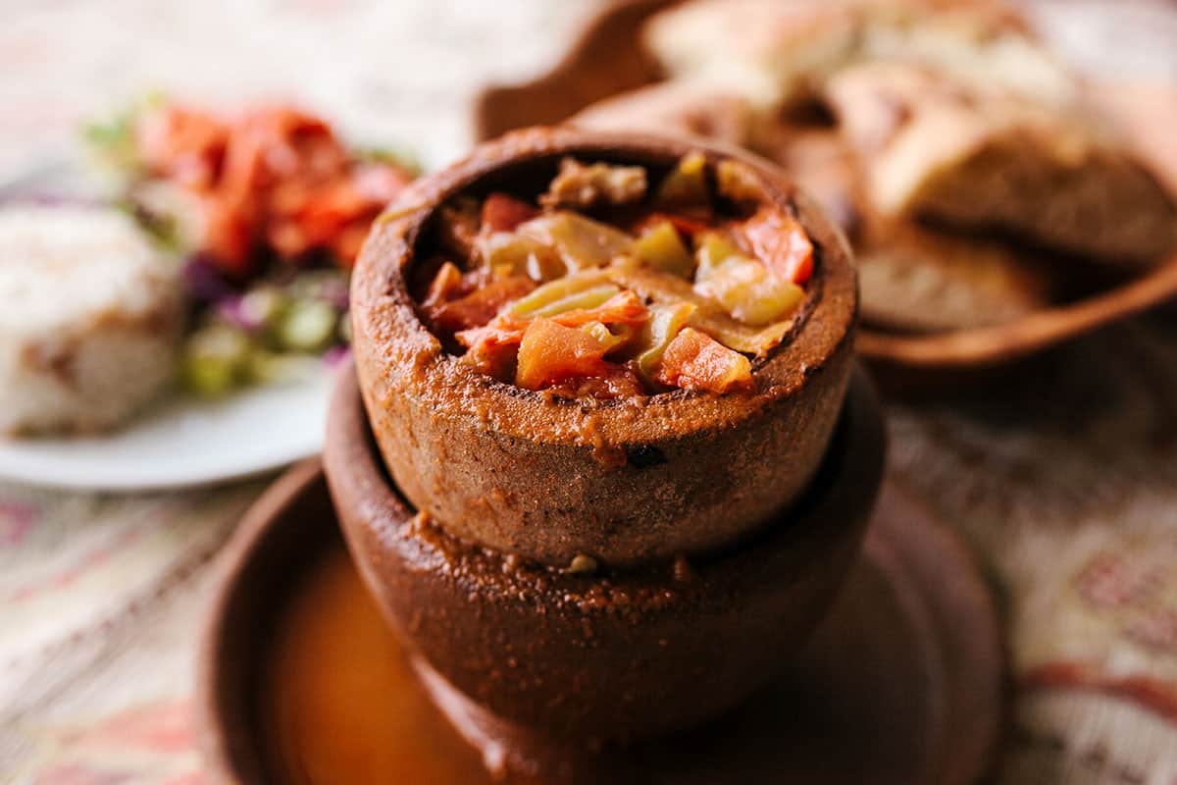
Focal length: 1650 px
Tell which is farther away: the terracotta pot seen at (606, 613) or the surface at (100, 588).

The surface at (100, 588).

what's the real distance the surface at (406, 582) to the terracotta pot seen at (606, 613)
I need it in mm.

54 mm.

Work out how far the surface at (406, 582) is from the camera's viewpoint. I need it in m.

0.415 m.

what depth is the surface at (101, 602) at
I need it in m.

0.550 m.

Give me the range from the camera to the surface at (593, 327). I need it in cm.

39.4 cm.

